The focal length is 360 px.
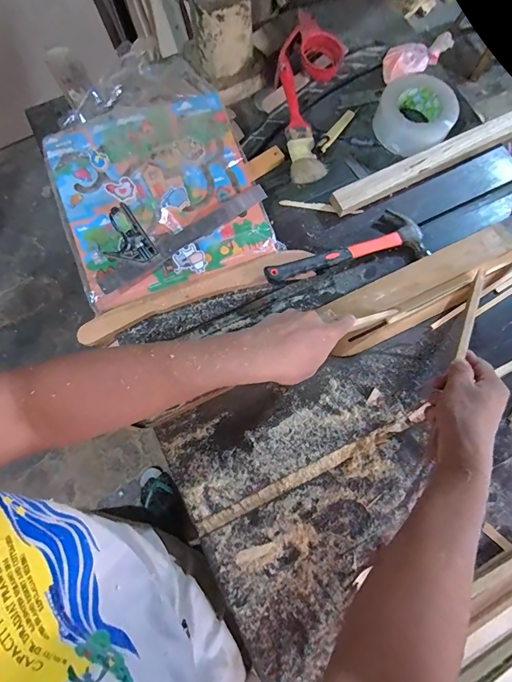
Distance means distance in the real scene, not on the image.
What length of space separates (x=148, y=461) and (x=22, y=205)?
1253 millimetres

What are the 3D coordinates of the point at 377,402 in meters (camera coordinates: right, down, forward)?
(0.183, 0.094, 0.551)

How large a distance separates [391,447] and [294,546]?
19.8 centimetres

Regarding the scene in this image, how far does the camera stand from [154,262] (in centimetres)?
55.7

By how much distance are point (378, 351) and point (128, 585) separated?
17.41 inches

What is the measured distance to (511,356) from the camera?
572 millimetres

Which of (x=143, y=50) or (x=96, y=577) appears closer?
(x=96, y=577)

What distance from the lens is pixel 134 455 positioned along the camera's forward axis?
4.508 feet

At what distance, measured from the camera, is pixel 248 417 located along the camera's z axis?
547 millimetres

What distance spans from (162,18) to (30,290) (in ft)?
4.249

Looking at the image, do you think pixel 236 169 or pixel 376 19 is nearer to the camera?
pixel 236 169

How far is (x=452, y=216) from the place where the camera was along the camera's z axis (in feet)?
2.059

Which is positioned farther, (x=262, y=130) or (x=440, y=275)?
(x=262, y=130)

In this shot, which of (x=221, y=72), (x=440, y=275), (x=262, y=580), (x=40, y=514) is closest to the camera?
(x=40, y=514)

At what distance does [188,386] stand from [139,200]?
372 millimetres

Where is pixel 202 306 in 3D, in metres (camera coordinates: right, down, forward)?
(-0.087, -0.056, 0.588)

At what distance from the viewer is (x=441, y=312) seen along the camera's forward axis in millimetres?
581

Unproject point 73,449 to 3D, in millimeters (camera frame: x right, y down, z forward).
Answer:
(-686, 409, 1368)

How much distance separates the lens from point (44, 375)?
1.046 feet

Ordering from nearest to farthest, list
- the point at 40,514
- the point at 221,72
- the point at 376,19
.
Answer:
the point at 40,514, the point at 221,72, the point at 376,19

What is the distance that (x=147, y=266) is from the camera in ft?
1.819

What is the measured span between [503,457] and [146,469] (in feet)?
3.794

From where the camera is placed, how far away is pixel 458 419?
39.1 centimetres
